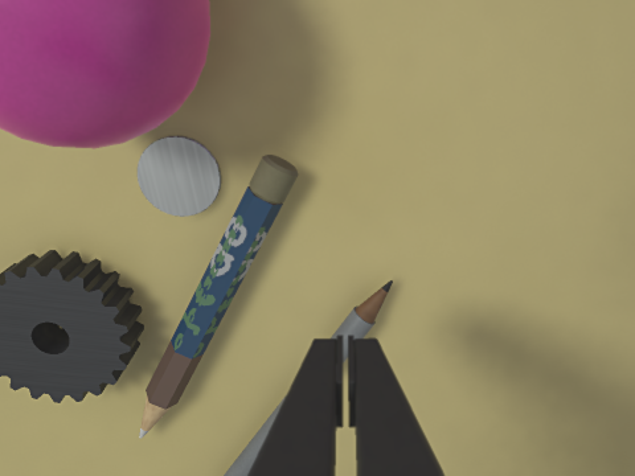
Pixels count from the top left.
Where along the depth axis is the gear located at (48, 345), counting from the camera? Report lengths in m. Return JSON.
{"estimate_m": 0.168}
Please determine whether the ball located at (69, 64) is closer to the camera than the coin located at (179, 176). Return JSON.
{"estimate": true}
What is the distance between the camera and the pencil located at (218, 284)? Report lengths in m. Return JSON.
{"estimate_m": 0.159}
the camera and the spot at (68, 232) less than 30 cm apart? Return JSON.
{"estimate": true}
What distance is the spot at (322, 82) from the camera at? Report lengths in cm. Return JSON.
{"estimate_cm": 14.8}
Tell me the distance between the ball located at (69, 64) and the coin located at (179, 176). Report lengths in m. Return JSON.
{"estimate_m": 0.061}
